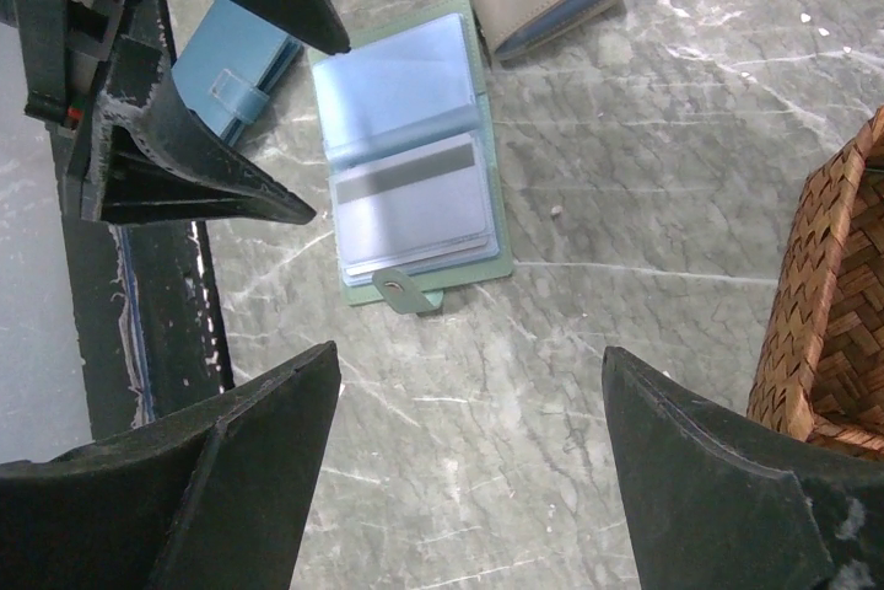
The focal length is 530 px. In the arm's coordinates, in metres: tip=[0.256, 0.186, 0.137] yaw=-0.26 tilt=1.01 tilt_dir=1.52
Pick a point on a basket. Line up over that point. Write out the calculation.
Basket: pixel (869, 387)
Going straight down, the gripper lands at: (557, 355)
Offset right in the image ≈ 0.136 m
Offset up in the image ≈ -0.013 m
Image right, in the arm's axes = (cos(yaw), sin(yaw)) = (cos(-0.26), sin(-0.26)) = (0.966, -0.257)
Image up, in the arm's axes = (-sin(yaw), cos(yaw)) = (0.257, 0.966)
Move = offset right × image right + offset up × image up = 0.136 × (0.966, -0.257) + (-0.013) × (0.257, 0.966) = (0.128, -0.048) m
New position = tip + move = (0.256, 0.186) + (0.128, -0.048) = (0.384, 0.138) m
Length of the move = √(0.128² + (-0.048)²) = 0.137 m
Lined up already (within 0.02 m)? 0.137 ≥ 0.02, so no
